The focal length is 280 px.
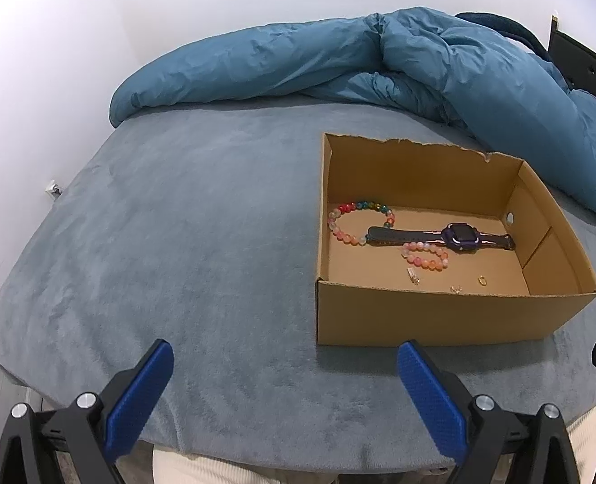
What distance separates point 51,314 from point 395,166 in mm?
535

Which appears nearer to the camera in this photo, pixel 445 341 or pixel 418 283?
pixel 445 341

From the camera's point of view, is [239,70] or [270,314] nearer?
[270,314]

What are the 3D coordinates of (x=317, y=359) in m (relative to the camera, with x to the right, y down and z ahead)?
(0.020, 0.114, 0.253)

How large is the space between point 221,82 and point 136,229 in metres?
0.469

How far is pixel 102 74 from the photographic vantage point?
1192mm

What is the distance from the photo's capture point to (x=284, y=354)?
25.9cm

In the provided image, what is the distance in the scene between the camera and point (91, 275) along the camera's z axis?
0.327 m

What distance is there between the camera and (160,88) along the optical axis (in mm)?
658

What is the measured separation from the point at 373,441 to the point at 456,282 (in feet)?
0.674

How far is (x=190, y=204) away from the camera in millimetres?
417

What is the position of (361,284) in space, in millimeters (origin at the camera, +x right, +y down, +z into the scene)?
(72, 47, 307)

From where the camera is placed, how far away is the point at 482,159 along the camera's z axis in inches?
12.00

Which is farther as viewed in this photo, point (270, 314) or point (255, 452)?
point (270, 314)

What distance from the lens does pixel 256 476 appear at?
232mm

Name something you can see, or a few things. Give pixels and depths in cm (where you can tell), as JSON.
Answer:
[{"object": "open cardboard box", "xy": [440, 316], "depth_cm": 19.6}, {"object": "white wall", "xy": [34, 55]}, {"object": "watch", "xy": [458, 236], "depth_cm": 32.4}, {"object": "grey-blue bed", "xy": [192, 244], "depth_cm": 36.0}, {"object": "small ring", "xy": [481, 280]}]

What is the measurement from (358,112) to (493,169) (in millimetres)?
389

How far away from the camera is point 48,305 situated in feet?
0.958
